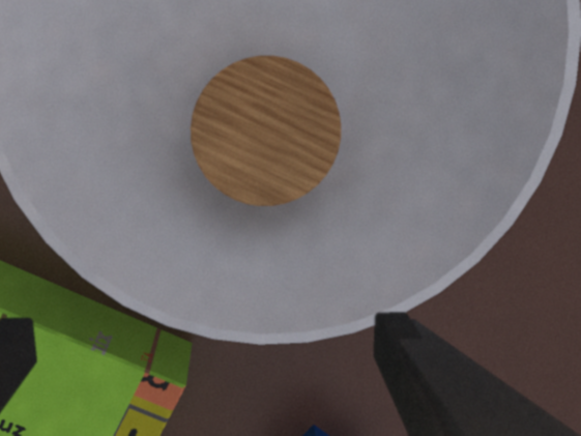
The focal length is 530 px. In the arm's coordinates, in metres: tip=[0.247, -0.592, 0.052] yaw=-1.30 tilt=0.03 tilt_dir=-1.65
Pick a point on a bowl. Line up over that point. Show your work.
Bowl: pixel (397, 63)
Where the gripper would land: (211, 266)
Gap right in the picture ≈ 0.060 m
Gap up in the picture ≈ 0.058 m
Picture right, in the arm's axes = (cos(yaw), sin(yaw)) = (cos(-1.30), sin(-1.30)) = (0.267, -0.964)
Picture up, in the arm's axes = (-sin(yaw), cos(yaw)) = (0.964, 0.267)
Move = gap right · picture right + gap up · picture up = 0.060 · (0.267, -0.964) + 0.058 · (0.964, 0.267) = (0.072, -0.042) m
Target = tip + move = (0.247, -0.592) + (0.072, -0.042) = (0.319, -0.634) m
Length of the move = √(0.072² + (-0.042)²) = 0.083 m
Already lined up (within 0.02 m)? 0.083 ≥ 0.02, so no
